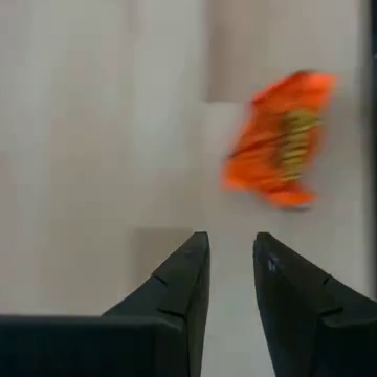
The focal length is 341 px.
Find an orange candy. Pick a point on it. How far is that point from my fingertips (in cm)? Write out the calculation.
Where the fingertips would meet: at (234, 250), depth ≈ 11.0 cm
Orange candy: at (277, 140), depth ≈ 17.2 cm
Ahead = object depth - fingertip depth = 17.2 - 11.0 = 6.2 cm
Right of the fingertips ≈ 2.8 cm
Down from the fingertips ≈ -4.5 cm
Distance = sqrt(ahead^2 + right^2 + down^2) = sqrt(6.2^2 + 2.8^2 + (-4.5)^2) = 8.2 cm
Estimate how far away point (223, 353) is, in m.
0.183
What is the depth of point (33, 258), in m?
0.178
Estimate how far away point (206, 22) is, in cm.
19.3
